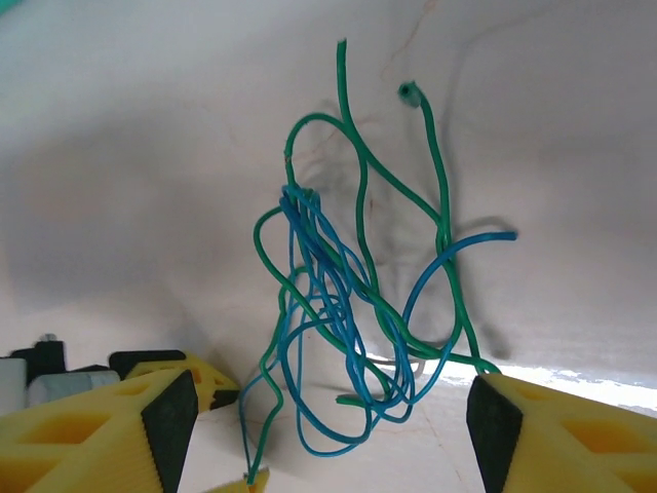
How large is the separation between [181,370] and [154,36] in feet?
0.66

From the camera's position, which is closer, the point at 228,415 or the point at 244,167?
the point at 244,167

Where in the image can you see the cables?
(339, 298)

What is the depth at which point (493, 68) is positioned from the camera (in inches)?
5.38

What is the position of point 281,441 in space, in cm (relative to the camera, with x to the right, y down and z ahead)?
(-2.4, 10.6, 21.8)

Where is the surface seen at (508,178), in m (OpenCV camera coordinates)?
(0.063, -0.024, 0.140)

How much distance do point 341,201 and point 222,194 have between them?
0.233 feet

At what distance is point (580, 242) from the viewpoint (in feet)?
0.43

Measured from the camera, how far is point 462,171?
147mm

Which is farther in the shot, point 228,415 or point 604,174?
point 228,415

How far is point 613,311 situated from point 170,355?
199mm

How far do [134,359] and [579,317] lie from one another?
19.7 centimetres

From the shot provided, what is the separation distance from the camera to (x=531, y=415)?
70 mm

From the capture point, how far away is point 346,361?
186mm

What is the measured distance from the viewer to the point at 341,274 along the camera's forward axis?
0.541 ft

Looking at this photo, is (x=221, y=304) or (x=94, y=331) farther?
(x=94, y=331)

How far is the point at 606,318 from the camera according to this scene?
0.13 meters

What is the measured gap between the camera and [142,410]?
7.1 centimetres
